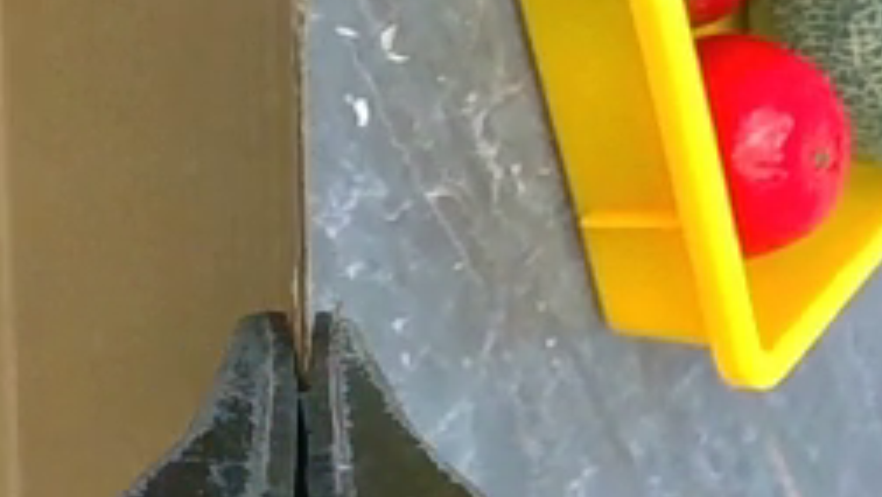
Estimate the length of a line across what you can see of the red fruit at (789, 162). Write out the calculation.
Real size ≈ 6.4 cm
Edge pixels: (762, 41), (805, 233)
Apparent size = √((805 - 762)² + (233 - 41)²) = 197 px
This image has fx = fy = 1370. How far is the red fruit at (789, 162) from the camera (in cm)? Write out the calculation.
Distance from the camera = focal length · real size / apparent size = 1370 · 6.4 / 197 = 44.5 cm
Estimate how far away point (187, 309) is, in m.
0.199
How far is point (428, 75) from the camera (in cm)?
41.7
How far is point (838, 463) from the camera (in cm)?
61.5
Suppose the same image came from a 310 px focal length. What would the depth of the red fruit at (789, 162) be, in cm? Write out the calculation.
Distance from the camera = focal length · real size / apparent size = 310 · 6.4 / 197 = 10.1 cm
